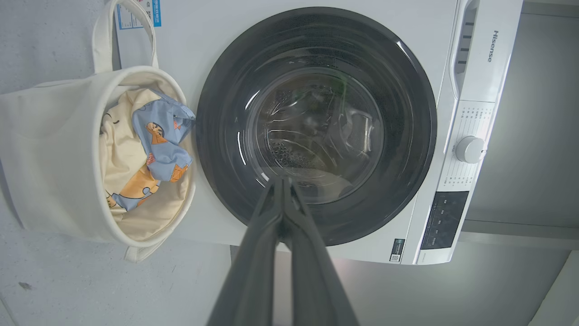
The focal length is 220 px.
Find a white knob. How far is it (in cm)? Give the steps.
Location: (469, 149)
Opposite edges: (456, 145), (482, 153)
Span in the image = sqrt((482 - 456)^2 + (153 - 145)^2) = 27 px
Physical span ≈ 5.3 cm
Distance from the camera = focal length * physical span / span in the image = 220 * 5.3 / 27 = 43.2 cm
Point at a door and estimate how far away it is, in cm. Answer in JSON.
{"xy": [316, 122], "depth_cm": 51.3}
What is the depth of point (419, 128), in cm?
43.2
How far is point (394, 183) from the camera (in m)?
0.468
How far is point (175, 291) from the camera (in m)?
0.884
